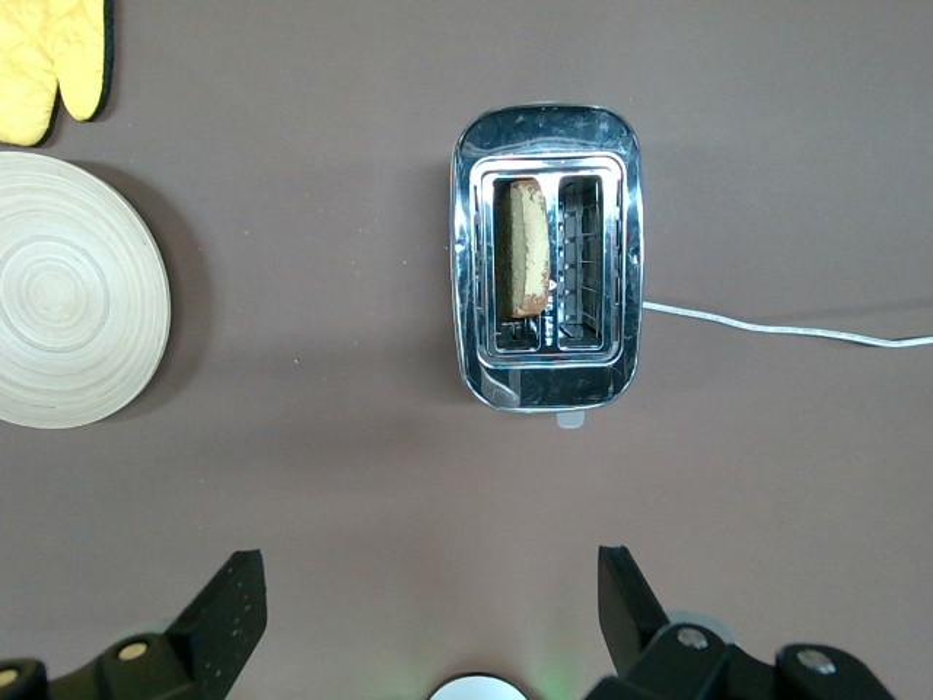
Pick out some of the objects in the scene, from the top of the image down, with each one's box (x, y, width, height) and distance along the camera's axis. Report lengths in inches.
1. yellow oven mitt: [0, 0, 112, 146]; 23.6 in
2. silver toaster: [450, 104, 193, 323]; 16.5 in
3. white round object: [0, 152, 171, 277]; 25.2 in
4. bread slice: [494, 178, 56, 141]; 16.6 in

